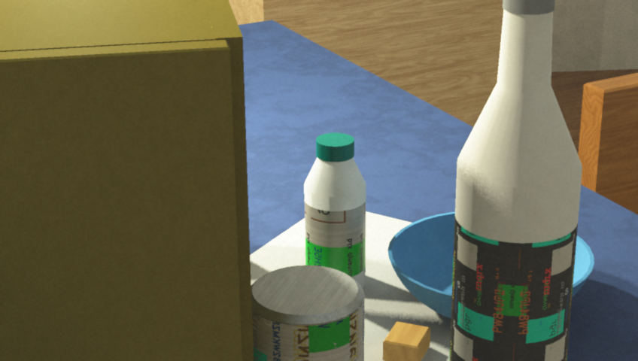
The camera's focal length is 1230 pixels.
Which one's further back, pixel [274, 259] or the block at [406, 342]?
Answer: pixel [274, 259]
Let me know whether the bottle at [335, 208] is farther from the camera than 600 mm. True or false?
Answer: True.
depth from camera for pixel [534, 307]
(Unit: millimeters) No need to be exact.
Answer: 755
